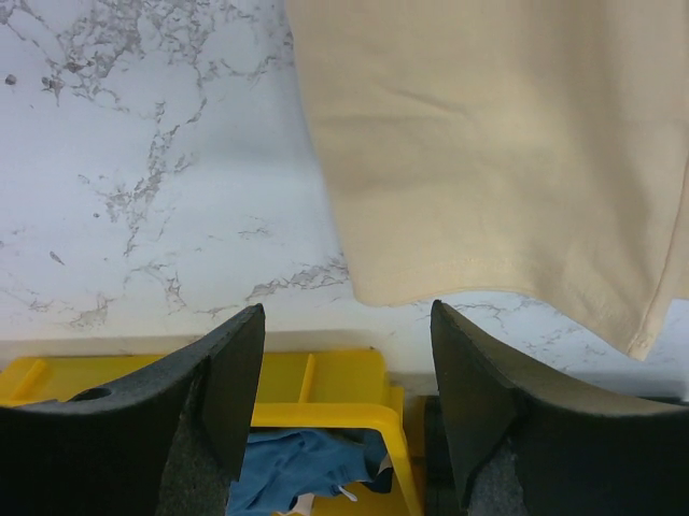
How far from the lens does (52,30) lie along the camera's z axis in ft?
0.589

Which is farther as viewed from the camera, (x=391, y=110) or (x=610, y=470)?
(x=391, y=110)

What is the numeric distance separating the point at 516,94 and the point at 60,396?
0.381 m

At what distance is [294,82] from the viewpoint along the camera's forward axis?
18.2 cm

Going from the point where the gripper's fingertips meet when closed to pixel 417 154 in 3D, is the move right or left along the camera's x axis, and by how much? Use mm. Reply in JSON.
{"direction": "right", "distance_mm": 33}

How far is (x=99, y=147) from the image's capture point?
0.218m

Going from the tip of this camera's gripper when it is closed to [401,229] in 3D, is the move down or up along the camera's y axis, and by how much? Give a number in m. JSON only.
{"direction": "up", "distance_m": 0.035}

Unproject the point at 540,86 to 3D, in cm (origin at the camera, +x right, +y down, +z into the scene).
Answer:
(7.7, -7.0, 16.9)

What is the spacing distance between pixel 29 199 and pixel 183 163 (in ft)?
0.360

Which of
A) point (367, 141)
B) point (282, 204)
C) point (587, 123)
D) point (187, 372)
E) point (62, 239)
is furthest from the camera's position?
point (62, 239)

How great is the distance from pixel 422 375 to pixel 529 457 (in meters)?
0.266

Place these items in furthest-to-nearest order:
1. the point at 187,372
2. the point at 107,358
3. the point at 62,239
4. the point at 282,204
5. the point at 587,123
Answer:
the point at 107,358, the point at 62,239, the point at 282,204, the point at 587,123, the point at 187,372

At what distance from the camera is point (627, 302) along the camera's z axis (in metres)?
0.189

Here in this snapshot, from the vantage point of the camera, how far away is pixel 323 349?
317mm

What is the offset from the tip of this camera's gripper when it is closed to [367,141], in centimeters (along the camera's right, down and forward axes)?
(0.9, -7.3, 4.3)

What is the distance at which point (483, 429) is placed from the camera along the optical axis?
0.294 feet

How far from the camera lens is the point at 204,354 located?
9.6 cm

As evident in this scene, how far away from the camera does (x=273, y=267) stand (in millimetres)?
263

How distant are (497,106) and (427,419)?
22.8 centimetres

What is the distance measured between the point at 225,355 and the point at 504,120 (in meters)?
0.149

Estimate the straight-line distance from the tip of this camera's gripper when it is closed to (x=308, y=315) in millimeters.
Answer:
147

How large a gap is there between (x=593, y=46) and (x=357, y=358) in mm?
230

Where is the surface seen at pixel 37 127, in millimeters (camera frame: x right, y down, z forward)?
(-160, -68, 213)

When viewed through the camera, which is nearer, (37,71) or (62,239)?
(37,71)

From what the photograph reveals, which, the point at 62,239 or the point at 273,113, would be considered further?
the point at 62,239

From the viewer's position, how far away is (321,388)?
28.6 centimetres

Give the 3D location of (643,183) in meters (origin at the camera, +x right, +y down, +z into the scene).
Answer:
(0.111, -0.029, 0.159)
